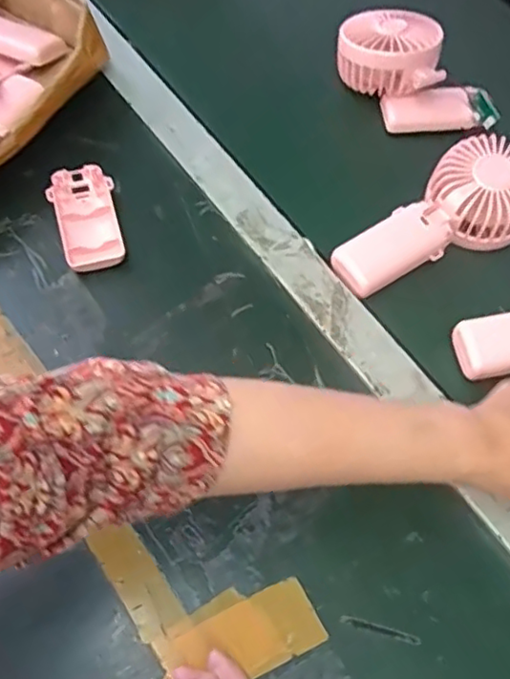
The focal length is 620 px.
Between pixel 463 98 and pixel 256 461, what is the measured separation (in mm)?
449

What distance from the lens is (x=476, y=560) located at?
39.8 centimetres

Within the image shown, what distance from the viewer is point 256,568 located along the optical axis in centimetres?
38.9

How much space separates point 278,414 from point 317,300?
0.21 meters

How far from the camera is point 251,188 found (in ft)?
1.83

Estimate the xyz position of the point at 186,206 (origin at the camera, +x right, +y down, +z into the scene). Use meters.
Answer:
(-0.058, -0.104, 0.537)

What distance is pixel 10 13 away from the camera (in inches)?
25.42

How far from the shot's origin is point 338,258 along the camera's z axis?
0.50 metres

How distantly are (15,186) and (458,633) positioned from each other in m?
0.50

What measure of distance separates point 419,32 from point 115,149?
28.6 cm

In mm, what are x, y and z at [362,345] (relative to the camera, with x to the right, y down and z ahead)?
(80, 10, 474)

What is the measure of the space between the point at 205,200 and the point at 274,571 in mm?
312

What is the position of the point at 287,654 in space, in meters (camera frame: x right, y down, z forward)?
(0.020, 0.198, 0.362)

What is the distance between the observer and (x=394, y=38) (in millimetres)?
587

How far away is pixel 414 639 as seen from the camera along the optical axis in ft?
1.22

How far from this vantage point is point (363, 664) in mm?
362

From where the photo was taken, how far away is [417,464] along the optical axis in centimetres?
31.9
